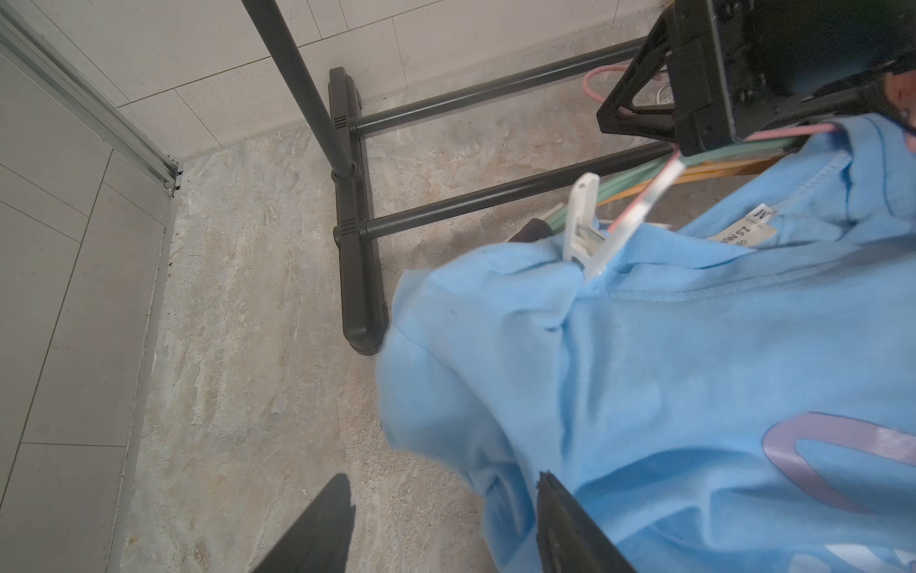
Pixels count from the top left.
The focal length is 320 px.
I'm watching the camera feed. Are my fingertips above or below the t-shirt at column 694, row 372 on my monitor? below
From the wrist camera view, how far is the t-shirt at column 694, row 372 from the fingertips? 5.2 inches
